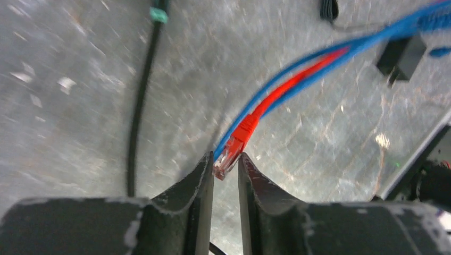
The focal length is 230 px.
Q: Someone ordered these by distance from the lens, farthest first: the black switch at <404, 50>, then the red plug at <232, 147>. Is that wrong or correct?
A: correct
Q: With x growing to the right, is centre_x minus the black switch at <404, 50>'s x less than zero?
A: yes
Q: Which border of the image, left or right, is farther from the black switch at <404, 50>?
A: left
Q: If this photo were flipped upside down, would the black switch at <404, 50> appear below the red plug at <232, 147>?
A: yes
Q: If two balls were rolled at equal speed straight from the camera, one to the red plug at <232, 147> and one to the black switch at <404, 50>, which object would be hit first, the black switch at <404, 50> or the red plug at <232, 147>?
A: the red plug
